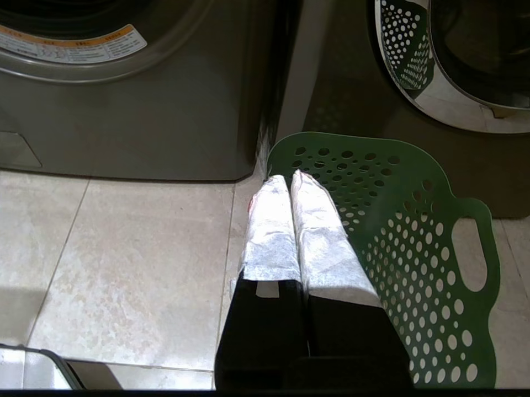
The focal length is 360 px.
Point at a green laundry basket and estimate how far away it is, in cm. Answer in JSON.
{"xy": [384, 180], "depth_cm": 61.8}
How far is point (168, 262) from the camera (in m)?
0.730
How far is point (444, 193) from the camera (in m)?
0.524
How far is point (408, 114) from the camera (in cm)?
58.4
